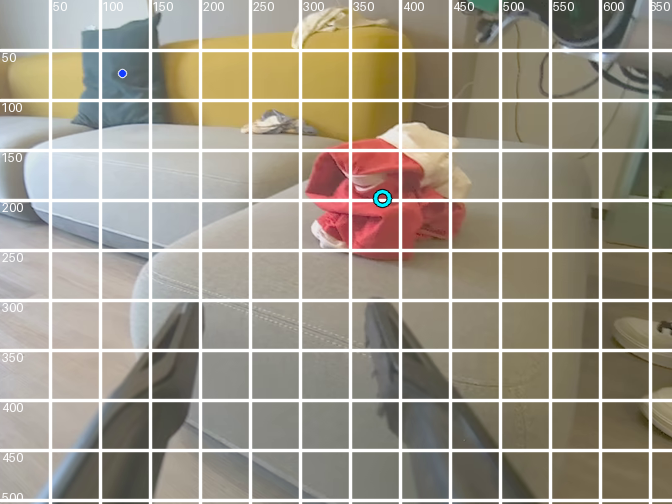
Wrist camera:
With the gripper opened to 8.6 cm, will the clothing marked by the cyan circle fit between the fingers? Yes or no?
No

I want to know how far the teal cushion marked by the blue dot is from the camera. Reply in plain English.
Around 161.0 cm.

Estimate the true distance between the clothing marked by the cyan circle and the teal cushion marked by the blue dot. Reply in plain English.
~151.4 cm

